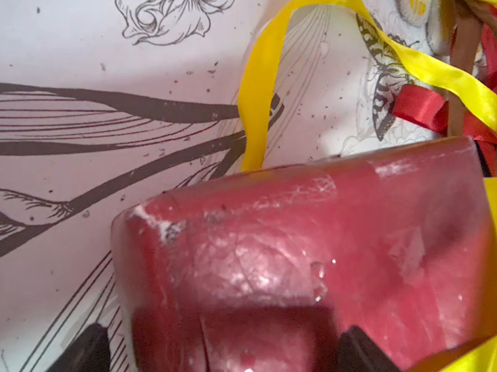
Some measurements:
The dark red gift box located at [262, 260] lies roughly 30 millimeters from the fingertips.
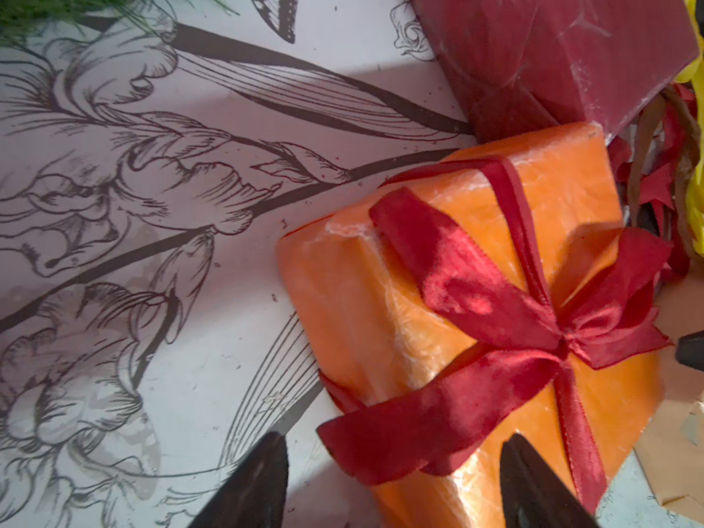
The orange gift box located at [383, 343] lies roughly 27 millimeters from the fingertips.
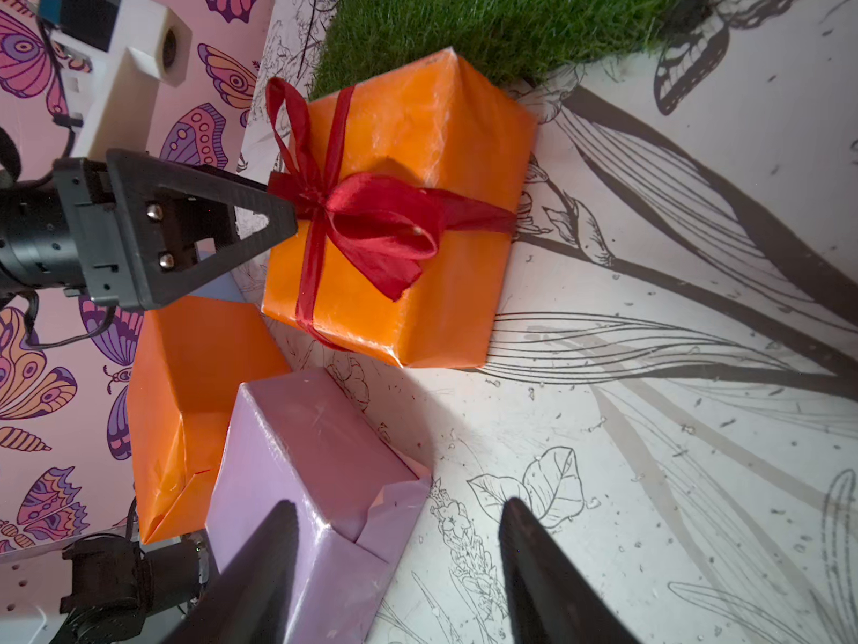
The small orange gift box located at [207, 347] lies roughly 302 millimeters from the fingertips.
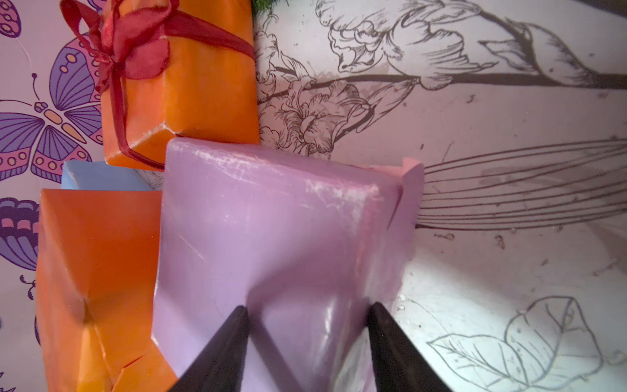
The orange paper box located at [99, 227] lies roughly 205 millimeters from the fingertips.
